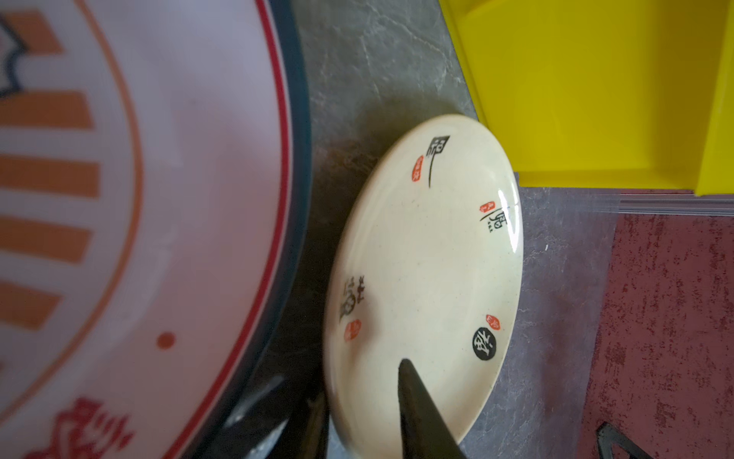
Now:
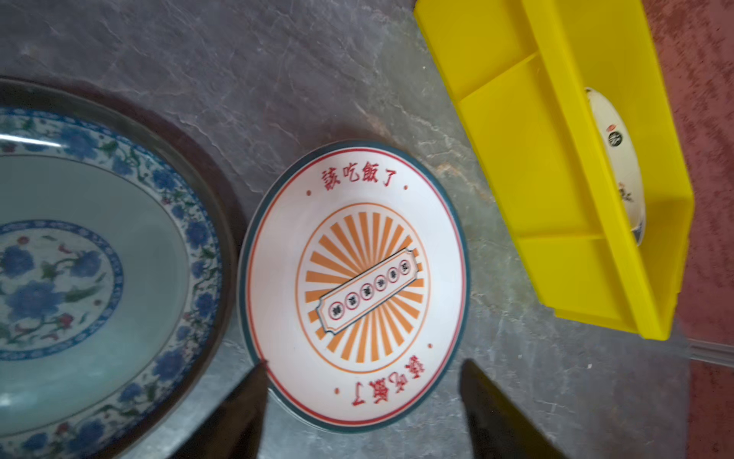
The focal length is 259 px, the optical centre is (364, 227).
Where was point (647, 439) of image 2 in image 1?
[581, 302]
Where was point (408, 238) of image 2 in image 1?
out of view
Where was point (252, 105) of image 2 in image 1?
out of view
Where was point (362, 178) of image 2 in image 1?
out of view
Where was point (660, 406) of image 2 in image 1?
[594, 266]
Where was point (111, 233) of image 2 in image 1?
out of view
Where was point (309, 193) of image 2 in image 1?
out of view
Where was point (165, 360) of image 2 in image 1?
out of view
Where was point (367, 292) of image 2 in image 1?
out of view
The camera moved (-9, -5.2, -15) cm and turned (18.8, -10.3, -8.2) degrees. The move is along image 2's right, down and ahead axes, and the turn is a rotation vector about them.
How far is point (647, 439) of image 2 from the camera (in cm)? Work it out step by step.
Same point in image 1: (581, 302)
Lens distortion: small, but non-square pixels can throw off triangulation
Estimated depth ≈ 43.3 cm
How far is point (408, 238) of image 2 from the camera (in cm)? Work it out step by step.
Same point in image 1: out of view, so can't triangulate
Estimated depth ≈ 21.2 cm
